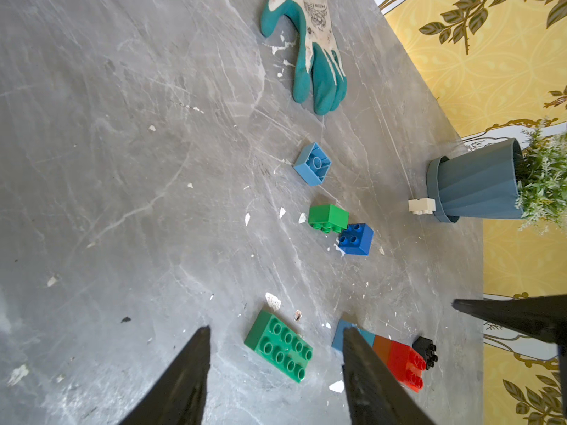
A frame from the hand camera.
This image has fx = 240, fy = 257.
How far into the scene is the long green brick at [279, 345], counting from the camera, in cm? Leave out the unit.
21.6
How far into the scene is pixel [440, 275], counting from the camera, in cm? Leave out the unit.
49.5
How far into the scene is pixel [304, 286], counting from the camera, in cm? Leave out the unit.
26.6
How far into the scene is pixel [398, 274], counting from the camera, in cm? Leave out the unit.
39.5
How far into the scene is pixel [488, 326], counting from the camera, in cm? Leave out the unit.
67.8
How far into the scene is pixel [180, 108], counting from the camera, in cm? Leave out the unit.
19.5
